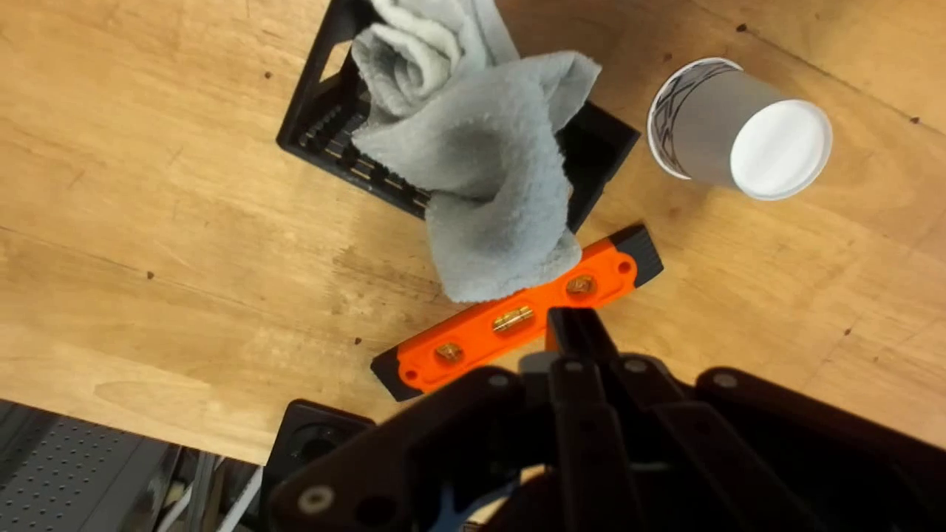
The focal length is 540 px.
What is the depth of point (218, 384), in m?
0.428
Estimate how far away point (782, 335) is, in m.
0.438
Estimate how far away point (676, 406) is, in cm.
10.4
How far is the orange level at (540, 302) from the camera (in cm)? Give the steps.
Physical span ≈ 22.7 cm
Opposite edges: (382, 382), (653, 246)
Span in pixels = √((653 - 382)² + (382 - 246)²) = 303 px
Depth = focal length × physical span / span in pixels = 540 × 22.7 / 303 = 40.5 cm
